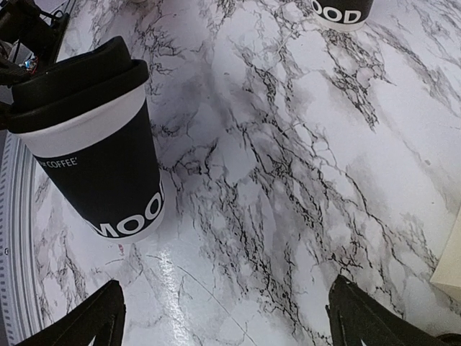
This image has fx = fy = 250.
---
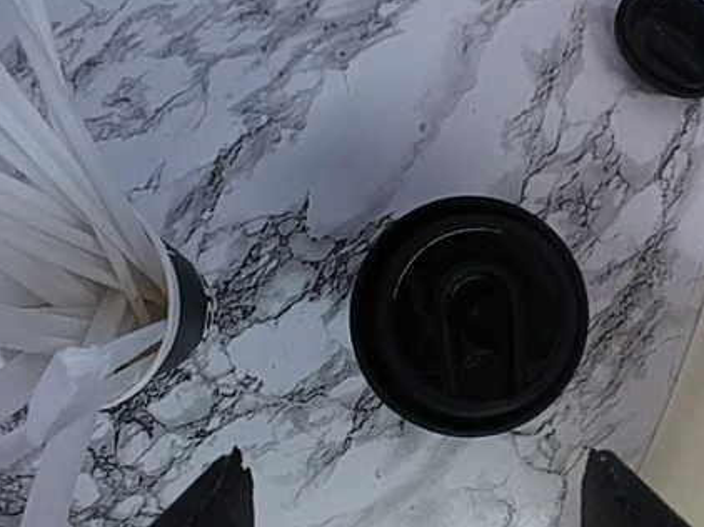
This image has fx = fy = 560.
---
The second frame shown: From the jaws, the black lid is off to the right as seen in the photo.
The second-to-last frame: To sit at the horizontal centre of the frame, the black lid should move right.
